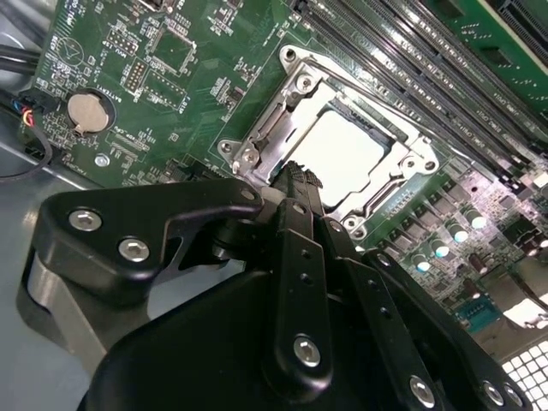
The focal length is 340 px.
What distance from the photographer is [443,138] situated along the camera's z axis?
6.83 inches

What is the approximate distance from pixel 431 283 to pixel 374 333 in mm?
174

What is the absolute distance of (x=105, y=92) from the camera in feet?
0.548

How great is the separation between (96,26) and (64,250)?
13.1 centimetres

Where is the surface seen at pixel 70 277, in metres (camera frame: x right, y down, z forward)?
(-0.040, 0.015, 0.067)

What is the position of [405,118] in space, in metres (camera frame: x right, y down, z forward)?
(0.066, -0.042, 0.167)

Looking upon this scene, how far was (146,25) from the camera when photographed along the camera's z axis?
0.495 ft

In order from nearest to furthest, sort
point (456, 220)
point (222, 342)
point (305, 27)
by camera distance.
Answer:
point (222, 342) < point (305, 27) < point (456, 220)

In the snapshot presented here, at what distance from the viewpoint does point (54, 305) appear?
7.0 centimetres

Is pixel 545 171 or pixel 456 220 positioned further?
pixel 456 220

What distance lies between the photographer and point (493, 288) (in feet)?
0.692

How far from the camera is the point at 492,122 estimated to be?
0.168 metres

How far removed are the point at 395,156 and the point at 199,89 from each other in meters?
0.103

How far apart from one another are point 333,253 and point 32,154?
16.6cm

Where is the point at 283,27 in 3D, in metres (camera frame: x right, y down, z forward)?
(0.005, -0.078, 0.150)

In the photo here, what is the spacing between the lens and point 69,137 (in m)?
0.180

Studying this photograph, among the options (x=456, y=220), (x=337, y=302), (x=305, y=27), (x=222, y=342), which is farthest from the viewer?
(x=456, y=220)

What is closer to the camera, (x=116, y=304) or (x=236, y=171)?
(x=116, y=304)

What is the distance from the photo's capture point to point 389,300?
3.54 inches

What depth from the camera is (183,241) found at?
9.2cm

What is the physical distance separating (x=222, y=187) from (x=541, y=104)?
0.148m

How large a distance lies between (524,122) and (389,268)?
0.382 feet
